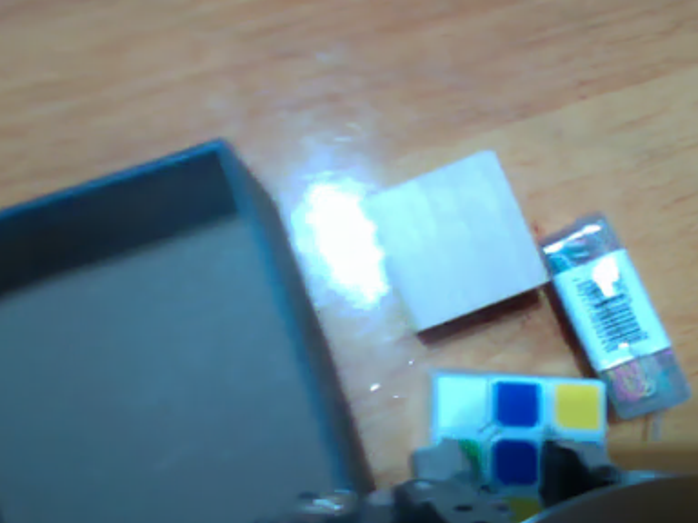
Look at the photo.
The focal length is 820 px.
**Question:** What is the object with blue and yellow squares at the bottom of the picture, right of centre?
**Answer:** It is a puzzle cube with coloured squares, like a Rubik's cube.

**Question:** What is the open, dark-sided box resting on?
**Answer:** The box is resting on a wooden surface.

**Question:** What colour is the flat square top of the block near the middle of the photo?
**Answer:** The top of the block is white.

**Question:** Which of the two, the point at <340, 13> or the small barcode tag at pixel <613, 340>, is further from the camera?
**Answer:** The point at <340, 13>.

